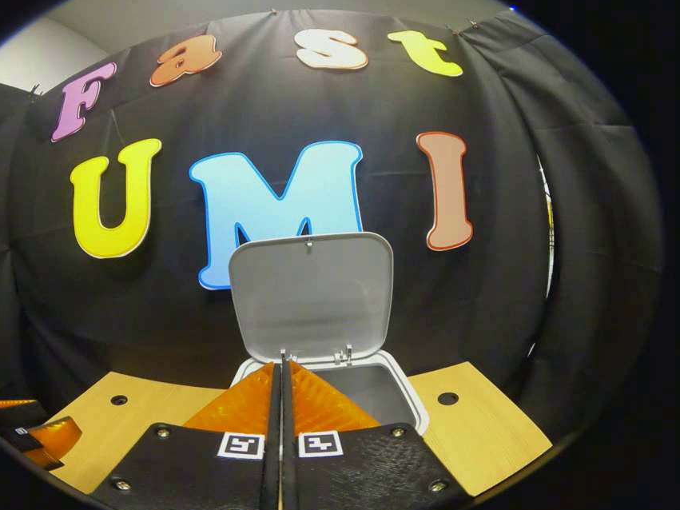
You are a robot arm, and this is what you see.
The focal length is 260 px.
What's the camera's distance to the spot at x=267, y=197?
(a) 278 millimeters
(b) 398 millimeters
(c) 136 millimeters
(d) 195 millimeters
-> (b)
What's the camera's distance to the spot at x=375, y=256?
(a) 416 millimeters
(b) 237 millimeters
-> (b)
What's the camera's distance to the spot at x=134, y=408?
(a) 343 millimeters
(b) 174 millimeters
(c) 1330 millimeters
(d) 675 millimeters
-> (a)
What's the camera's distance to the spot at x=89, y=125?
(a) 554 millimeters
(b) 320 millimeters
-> (b)
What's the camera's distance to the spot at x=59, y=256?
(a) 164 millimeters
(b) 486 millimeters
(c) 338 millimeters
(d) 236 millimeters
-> (c)
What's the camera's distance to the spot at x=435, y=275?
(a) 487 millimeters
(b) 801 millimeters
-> (a)
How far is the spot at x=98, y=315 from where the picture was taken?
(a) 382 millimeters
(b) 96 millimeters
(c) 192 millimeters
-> (a)
